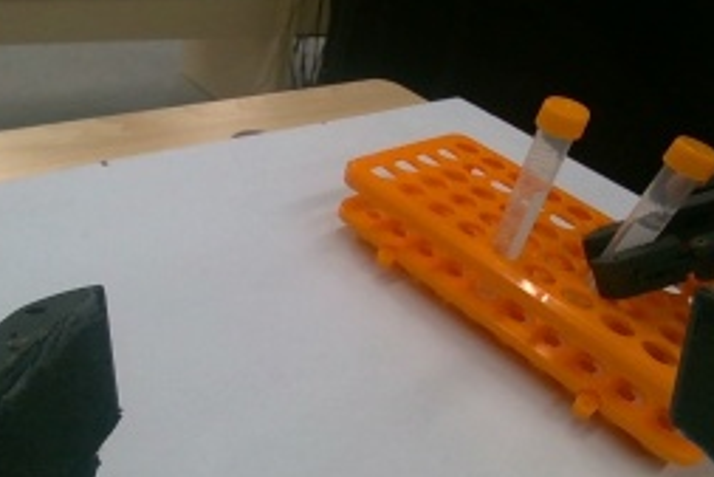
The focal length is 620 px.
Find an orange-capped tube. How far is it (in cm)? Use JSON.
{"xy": [560, 119], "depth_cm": 26.9}
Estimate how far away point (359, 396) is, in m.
0.293
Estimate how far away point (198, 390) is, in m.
0.275
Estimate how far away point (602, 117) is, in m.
1.148
